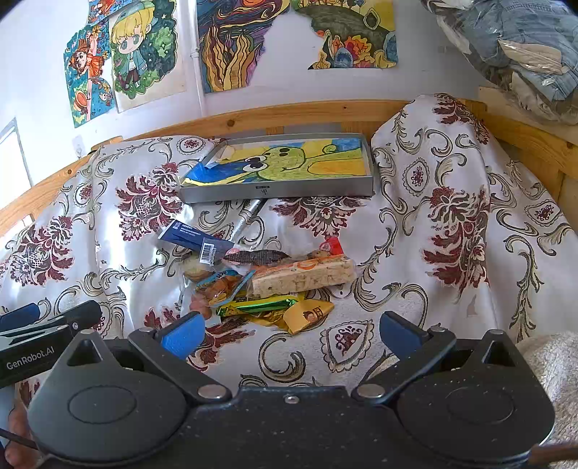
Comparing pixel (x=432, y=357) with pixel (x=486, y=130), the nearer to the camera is pixel (x=432, y=357).
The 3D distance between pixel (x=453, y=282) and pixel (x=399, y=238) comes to 5.0 in.
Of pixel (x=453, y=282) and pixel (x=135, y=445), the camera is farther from pixel (x=453, y=282).
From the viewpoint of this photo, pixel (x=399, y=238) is 14.8 in away.
